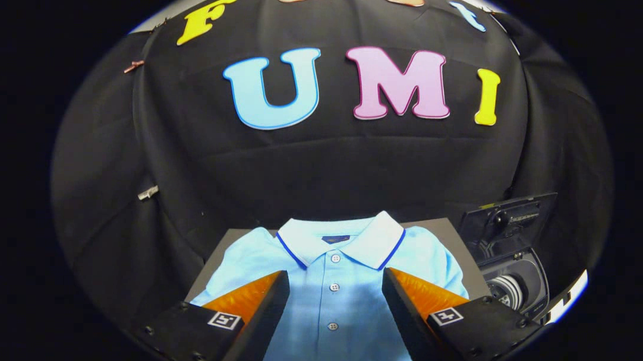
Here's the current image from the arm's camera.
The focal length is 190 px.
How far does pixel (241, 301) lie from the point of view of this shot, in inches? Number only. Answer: 3.4
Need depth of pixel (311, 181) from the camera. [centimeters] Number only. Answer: 72.9
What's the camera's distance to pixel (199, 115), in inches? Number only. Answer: 23.5
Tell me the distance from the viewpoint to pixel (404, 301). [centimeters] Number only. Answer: 8.2
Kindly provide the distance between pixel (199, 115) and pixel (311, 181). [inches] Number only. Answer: 21.2
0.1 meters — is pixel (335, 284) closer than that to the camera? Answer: No
